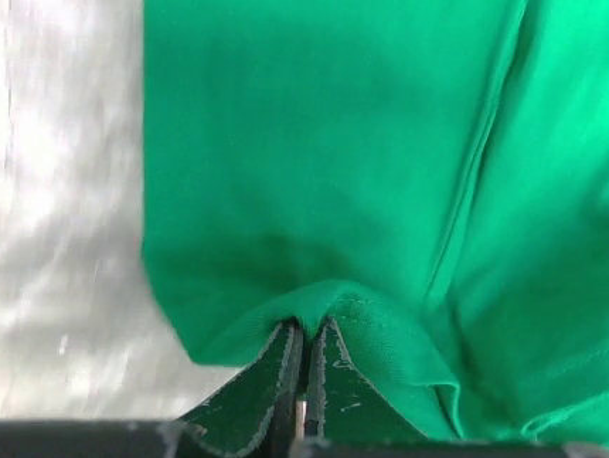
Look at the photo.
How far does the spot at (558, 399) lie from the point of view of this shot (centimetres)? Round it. 20 cm from the camera.
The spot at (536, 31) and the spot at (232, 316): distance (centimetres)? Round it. Around 14 cm, point to point.
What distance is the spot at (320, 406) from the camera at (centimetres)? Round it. 8 cm.
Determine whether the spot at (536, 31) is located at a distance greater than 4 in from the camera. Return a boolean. True
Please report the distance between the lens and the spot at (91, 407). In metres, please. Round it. It's 0.19 m away.
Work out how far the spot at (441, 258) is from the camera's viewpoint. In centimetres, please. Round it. Around 22 cm.
